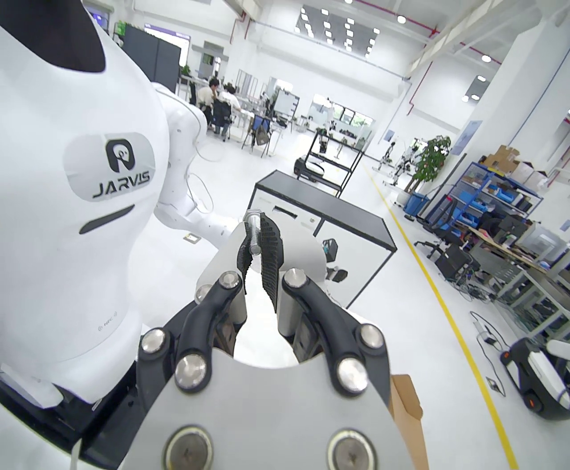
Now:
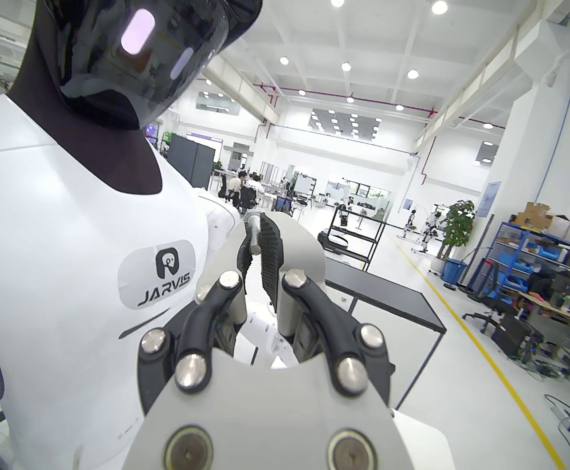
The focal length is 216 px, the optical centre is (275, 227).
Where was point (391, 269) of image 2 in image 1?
[360, 198]
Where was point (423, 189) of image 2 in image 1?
[407, 120]
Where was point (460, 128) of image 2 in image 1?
[459, 56]
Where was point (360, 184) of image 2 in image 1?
[345, 108]
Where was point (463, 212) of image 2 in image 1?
[439, 148]
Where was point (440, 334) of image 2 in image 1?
[391, 252]
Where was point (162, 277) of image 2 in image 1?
[116, 170]
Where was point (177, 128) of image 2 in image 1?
[132, 17]
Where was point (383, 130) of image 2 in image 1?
[379, 45]
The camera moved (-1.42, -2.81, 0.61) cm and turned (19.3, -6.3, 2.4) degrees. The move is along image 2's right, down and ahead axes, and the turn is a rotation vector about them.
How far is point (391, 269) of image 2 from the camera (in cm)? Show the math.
Same point in image 1: (360, 198)
Lens distortion: small
Without the rotation = (360, 198) rotated by (-19.3, 6.3, -2.4) degrees = (390, 268)
Shift in x = 390 - 391 = -1 px, too small to triangulate
Depth ≈ 427.3 cm
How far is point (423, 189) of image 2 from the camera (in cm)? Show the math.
Same point in image 1: (407, 120)
Lens distortion: too large to triangulate
Depth ≈ 631.0 cm
